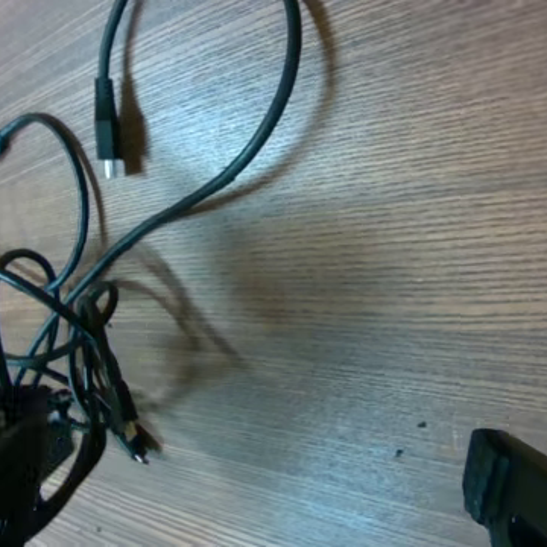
Question: How does the arm need to move the fingertips, in the gripper frame, to reach the connector at (105,111)?
Answer: It's 8.4 cm to the left, 4.0 cm up and 20.0 cm forward.

